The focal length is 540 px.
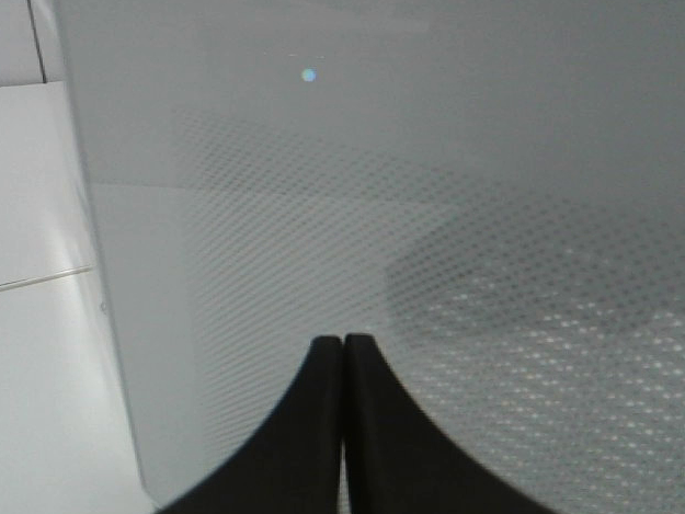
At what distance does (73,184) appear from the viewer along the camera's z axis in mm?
567

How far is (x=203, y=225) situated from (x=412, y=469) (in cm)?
11.1

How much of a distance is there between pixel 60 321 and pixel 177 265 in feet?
0.84

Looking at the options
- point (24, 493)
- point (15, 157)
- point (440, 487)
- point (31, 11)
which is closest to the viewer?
point (440, 487)

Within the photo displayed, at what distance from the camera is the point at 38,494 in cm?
27.3

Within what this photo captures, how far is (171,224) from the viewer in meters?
0.17

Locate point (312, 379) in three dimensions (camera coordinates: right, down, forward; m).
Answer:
(-0.005, 0.022, 0.096)

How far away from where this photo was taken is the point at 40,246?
0.47 m

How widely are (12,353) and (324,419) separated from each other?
1.134 feet

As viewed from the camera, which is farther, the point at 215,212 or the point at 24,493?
the point at 24,493

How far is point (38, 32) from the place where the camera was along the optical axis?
77.1 cm

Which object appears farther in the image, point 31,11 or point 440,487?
point 31,11

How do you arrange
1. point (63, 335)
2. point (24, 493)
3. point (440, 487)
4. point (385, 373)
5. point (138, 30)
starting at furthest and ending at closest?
point (63, 335) → point (24, 493) → point (138, 30) → point (385, 373) → point (440, 487)

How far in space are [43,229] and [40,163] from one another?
0.503ft

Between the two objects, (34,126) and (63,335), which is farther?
(34,126)

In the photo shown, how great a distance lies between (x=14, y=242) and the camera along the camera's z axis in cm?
46.9

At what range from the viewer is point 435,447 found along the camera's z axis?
0.08 m

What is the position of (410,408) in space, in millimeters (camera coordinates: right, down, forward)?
(11, 24, 88)

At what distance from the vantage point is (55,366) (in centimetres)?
34.8

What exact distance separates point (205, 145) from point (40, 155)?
22.62 inches

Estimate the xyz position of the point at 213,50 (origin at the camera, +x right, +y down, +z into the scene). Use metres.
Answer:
(-0.032, -0.050, 0.131)

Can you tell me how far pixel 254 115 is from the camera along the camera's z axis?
0.438 ft

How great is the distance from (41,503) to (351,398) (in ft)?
0.81
